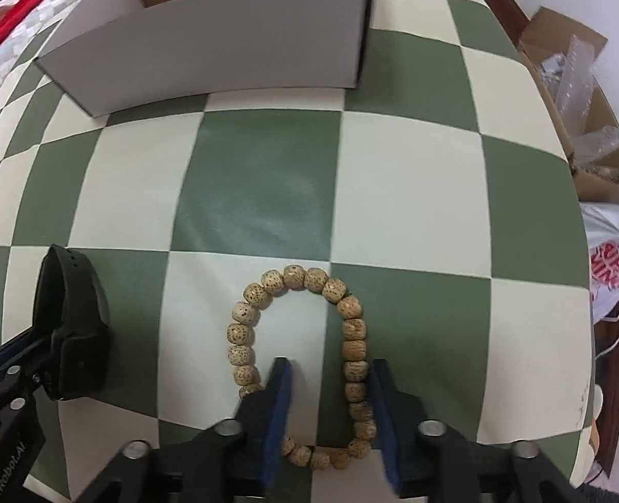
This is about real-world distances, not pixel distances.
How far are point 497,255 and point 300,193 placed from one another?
9.8 centimetres

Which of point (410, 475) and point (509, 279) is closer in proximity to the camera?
point (410, 475)

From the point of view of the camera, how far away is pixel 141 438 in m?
0.12

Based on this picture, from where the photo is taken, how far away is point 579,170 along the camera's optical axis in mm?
408

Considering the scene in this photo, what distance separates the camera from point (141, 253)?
142 millimetres

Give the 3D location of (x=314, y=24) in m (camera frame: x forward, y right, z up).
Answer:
(0.114, 0.000, 0.102)

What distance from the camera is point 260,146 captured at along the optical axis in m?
0.15

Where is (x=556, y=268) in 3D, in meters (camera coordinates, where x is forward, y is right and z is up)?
(0.129, 0.129, -0.005)

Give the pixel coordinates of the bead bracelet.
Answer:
[302, 365]

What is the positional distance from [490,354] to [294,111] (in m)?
0.15

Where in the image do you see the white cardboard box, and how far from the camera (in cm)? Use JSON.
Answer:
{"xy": [210, 58], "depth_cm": 13.4}

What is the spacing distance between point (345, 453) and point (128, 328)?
0.386 ft

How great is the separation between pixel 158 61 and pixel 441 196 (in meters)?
0.16

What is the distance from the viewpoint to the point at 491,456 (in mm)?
56

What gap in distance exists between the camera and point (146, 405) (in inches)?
4.91

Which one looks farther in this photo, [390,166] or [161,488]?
[390,166]

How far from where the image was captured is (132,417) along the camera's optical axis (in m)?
0.12

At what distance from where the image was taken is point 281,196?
0.471 ft

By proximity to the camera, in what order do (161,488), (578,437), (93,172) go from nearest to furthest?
(161,488), (578,437), (93,172)
